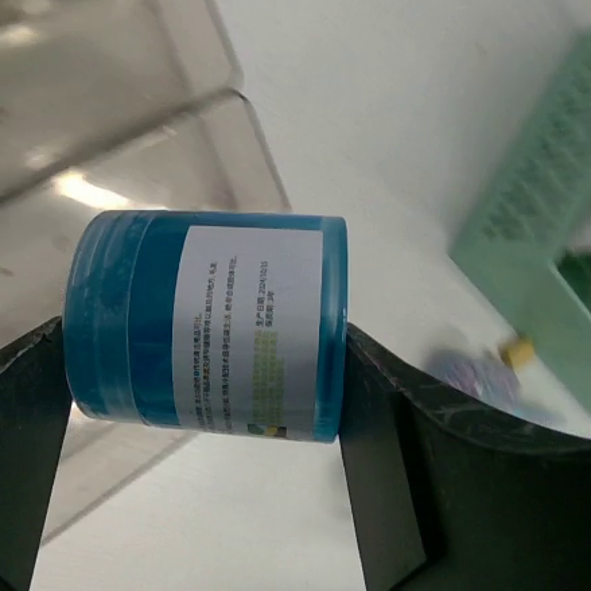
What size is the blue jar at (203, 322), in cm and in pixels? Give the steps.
True span ~ 6.8 cm
Endpoints: (63, 315), (344, 329)
Span in pixels = sqrt((344 - 63)**2 + (329 - 315)**2) = 281 px
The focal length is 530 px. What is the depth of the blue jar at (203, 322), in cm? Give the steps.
Depth = focal length * true span / span in pixels = 530 * 6.8 / 281 = 12.8 cm
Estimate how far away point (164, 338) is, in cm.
12.2
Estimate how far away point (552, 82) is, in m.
0.474
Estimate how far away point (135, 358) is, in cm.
12.4
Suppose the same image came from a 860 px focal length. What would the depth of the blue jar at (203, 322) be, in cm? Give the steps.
Depth = focal length * true span / span in pixels = 860 * 6.8 / 281 = 20.8 cm
